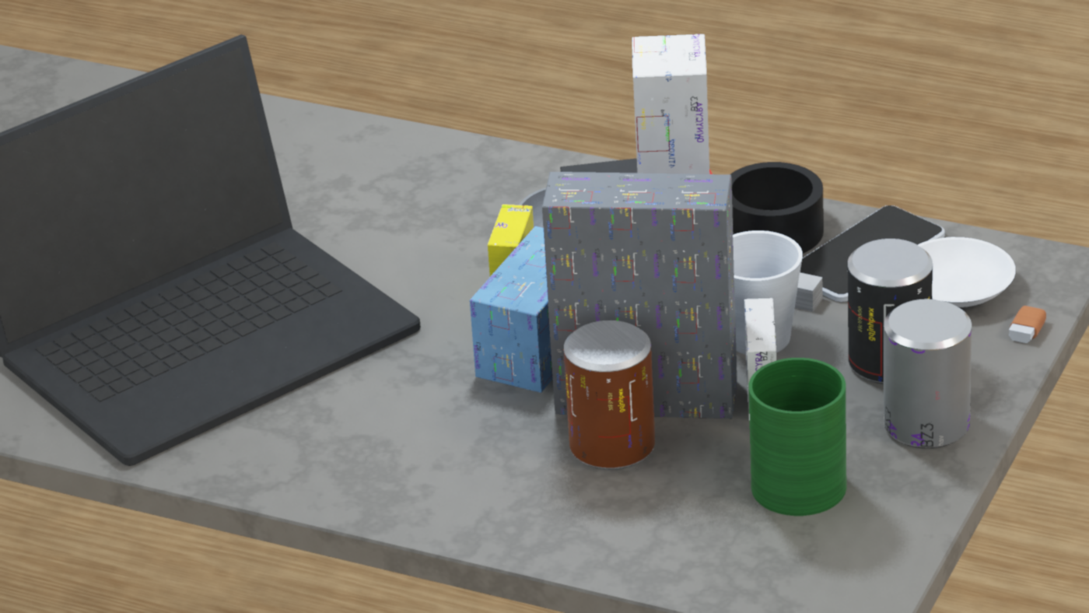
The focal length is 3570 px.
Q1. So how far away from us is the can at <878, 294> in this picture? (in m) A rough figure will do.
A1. 3.1 m

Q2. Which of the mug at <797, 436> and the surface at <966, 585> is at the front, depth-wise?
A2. The mug at <797, 436>

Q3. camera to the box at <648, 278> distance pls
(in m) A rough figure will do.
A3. 3.0 m

